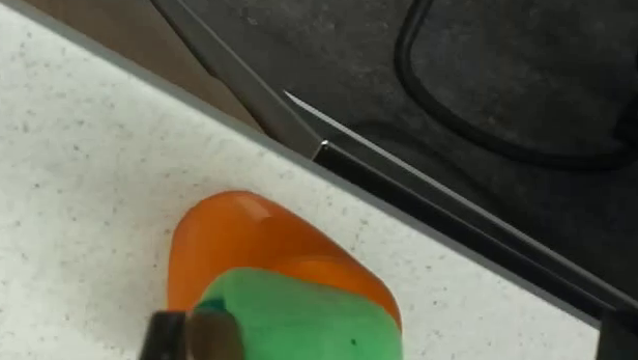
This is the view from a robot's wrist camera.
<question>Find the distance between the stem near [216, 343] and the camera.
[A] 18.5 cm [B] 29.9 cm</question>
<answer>A</answer>
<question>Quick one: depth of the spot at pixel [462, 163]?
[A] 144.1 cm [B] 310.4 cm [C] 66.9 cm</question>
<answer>A</answer>
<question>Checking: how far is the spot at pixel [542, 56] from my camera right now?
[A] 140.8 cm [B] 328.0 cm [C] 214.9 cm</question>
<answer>A</answer>
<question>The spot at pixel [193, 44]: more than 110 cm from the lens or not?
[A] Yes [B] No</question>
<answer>B</answer>
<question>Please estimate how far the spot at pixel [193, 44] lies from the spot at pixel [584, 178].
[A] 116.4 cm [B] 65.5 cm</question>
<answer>A</answer>
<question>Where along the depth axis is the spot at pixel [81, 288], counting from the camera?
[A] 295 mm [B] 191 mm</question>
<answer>A</answer>
